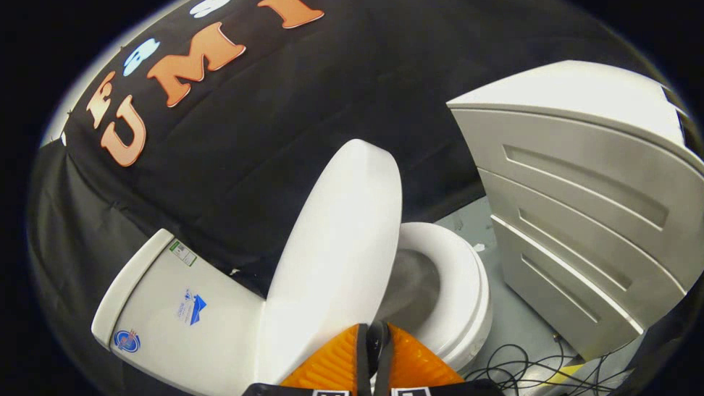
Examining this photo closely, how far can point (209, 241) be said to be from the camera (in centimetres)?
111.5

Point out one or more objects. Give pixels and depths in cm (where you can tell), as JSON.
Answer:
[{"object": "grey floor", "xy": [524, 323], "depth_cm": 41.6}, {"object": "tank", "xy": [183, 316]}, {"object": "seat ring", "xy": [462, 287]}, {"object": "bowl", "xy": [415, 287]}]

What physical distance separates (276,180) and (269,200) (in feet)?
0.400

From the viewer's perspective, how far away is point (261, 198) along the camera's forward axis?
104.4 centimetres

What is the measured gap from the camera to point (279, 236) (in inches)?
45.70

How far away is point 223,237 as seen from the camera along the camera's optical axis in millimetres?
1117

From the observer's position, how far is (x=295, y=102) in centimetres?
86.4

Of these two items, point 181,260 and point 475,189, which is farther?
point 475,189

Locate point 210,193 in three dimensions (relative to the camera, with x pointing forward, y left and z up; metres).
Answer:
(0.983, 0.688, 0.048)

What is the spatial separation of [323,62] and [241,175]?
2.167 ft

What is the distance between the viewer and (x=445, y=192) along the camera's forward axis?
113.4 centimetres

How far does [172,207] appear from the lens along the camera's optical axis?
0.971 metres

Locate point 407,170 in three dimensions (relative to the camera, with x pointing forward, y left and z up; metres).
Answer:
(1.069, -0.256, 0.152)

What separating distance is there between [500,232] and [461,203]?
0.771 meters

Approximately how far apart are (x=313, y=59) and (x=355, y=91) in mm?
248

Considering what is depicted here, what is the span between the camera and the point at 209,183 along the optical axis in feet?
3.146

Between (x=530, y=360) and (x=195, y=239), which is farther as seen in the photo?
(x=195, y=239)

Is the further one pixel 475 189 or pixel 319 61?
pixel 475 189
